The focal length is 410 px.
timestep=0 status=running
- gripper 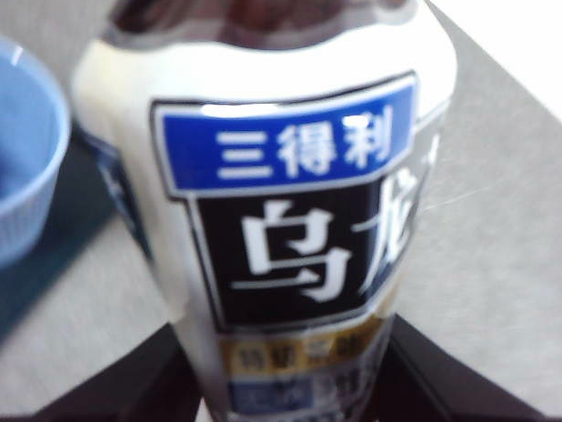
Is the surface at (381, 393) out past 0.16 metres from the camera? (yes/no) No
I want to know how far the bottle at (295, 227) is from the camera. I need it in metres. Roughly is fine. 0.06
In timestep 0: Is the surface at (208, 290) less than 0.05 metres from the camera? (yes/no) No
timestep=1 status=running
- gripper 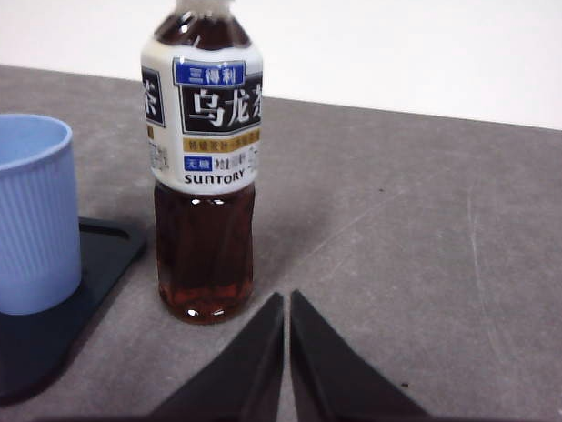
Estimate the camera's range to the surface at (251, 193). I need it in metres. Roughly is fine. 0.23
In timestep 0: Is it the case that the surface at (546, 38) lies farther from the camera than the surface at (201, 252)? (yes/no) Yes
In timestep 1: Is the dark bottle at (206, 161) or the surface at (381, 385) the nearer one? surface at (381, 385)
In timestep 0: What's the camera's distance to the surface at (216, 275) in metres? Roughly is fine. 0.06
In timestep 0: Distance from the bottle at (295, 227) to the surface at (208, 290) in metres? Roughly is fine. 0.02
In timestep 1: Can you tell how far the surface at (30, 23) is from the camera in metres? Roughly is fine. 0.67
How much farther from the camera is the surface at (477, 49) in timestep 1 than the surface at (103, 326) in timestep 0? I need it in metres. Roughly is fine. 0.37
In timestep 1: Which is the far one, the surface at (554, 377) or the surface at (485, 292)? surface at (485, 292)
